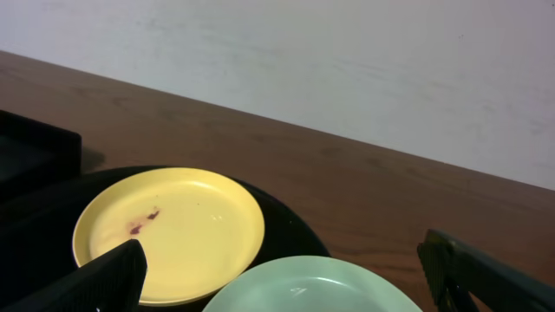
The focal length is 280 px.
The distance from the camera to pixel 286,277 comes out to 27 centimeters.
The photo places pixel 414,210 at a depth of 43 centimeters.
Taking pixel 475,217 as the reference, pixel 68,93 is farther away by 11 centimeters.
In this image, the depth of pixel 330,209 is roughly 40 centimeters.
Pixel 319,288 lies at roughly 27 centimeters from the camera.
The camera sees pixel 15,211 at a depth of 28 centimeters.
